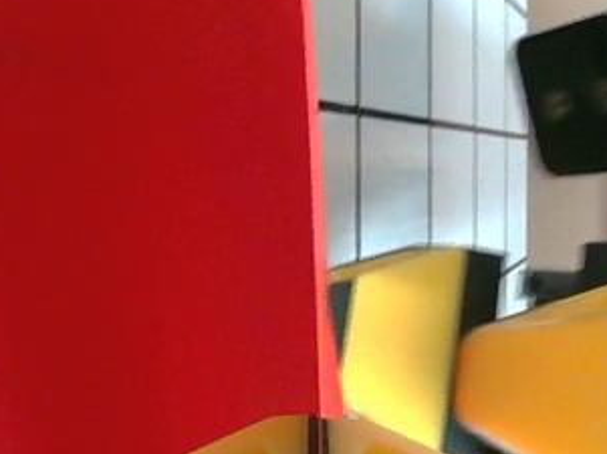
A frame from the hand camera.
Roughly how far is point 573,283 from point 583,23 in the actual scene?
7.0 cm
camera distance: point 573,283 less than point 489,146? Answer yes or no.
yes
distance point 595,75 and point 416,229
18.2 cm
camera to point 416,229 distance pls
37.9 cm
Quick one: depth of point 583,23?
20.3 cm
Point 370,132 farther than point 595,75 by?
11.4 cm
